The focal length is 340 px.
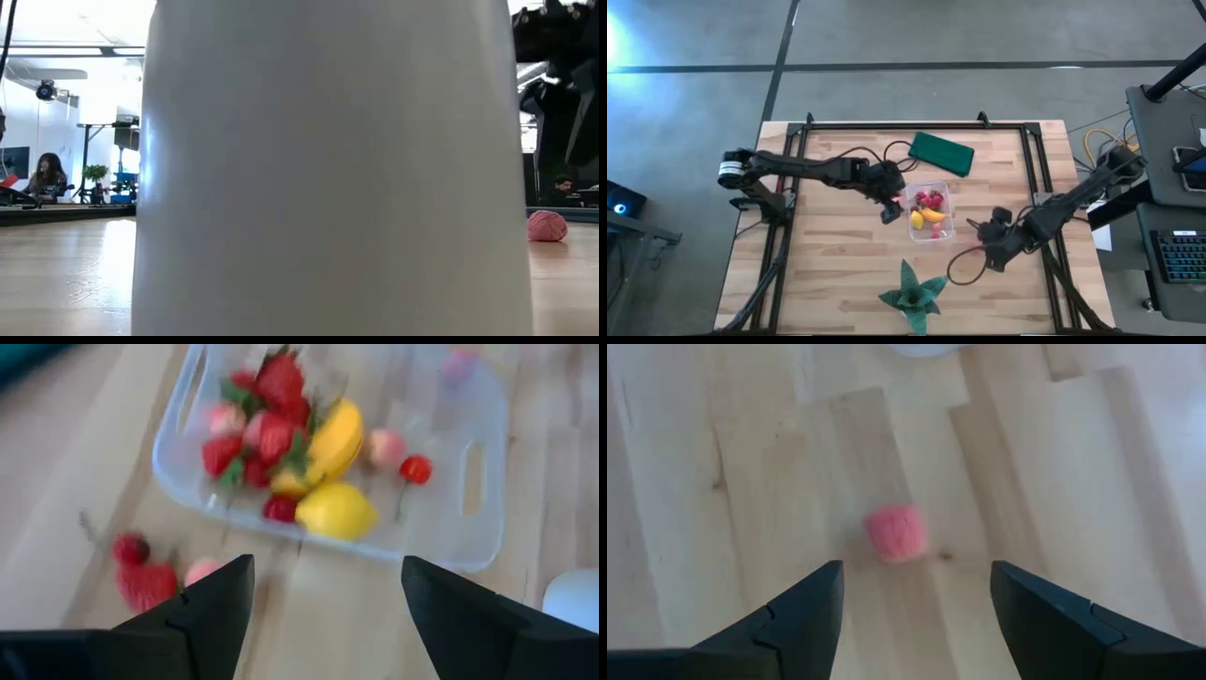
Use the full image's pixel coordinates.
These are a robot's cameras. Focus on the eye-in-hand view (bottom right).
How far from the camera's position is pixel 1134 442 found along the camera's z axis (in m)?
0.183

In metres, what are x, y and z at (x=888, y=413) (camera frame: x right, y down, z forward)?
(-0.009, -0.051, 0.177)

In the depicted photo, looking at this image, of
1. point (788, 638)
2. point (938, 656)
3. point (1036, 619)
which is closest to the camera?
point (788, 638)

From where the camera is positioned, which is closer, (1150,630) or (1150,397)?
(1150,630)

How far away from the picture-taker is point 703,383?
173 millimetres

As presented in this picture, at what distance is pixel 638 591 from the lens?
6.38 inches

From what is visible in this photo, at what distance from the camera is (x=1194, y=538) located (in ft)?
0.592

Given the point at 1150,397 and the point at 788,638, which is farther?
the point at 1150,397

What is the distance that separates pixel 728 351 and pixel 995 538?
0.169m

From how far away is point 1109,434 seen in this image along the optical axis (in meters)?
0.183

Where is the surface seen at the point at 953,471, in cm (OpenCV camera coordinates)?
(2.4, -2.1, 17.6)

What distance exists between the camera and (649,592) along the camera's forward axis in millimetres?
162

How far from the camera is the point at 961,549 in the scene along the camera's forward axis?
173mm

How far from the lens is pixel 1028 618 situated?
85mm

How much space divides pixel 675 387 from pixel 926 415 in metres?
0.130

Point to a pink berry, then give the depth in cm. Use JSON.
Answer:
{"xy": [896, 532], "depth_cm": 15.7}

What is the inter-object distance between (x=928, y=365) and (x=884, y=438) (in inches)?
1.79

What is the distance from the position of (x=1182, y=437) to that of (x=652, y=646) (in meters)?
0.290
